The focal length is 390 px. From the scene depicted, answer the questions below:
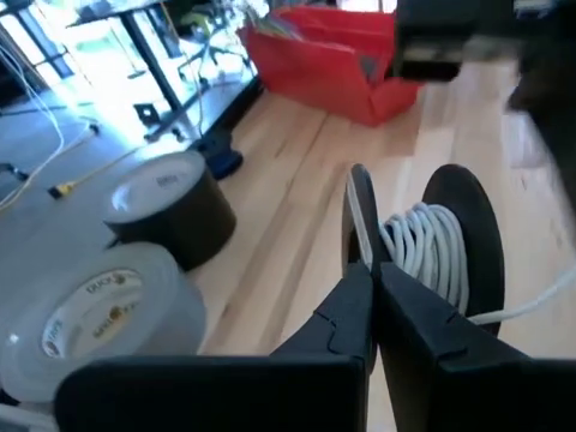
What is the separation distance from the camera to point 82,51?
12.341 ft

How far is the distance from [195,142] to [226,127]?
73 mm

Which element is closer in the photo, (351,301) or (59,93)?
(351,301)

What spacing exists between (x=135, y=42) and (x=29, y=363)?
2.885 meters

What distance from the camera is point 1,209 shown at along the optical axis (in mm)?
2686

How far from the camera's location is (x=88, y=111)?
3.701 metres

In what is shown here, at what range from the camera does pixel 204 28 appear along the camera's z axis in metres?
3.267

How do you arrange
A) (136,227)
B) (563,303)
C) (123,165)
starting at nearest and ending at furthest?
(563,303) < (136,227) < (123,165)

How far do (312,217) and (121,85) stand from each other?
12.750ft

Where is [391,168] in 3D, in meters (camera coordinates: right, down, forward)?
(0.110, -0.050, 0.402)

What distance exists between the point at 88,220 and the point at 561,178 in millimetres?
2389

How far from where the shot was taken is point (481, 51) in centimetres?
14.8

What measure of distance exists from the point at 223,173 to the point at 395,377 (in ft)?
1.408

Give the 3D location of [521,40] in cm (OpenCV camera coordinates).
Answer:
(8.9, -6.7, 13.9)

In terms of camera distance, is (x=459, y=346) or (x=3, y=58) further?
(x=3, y=58)

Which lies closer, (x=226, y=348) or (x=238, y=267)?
(x=226, y=348)

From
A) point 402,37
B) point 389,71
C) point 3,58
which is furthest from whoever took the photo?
point 3,58

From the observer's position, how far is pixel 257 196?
44.0 cm

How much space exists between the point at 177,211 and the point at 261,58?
34.3 cm

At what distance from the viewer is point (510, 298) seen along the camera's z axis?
0.831 ft

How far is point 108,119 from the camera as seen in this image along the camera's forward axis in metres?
3.422

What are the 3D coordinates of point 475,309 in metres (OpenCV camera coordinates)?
(0.056, 0.028, 0.110)

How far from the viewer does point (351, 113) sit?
0.487 meters
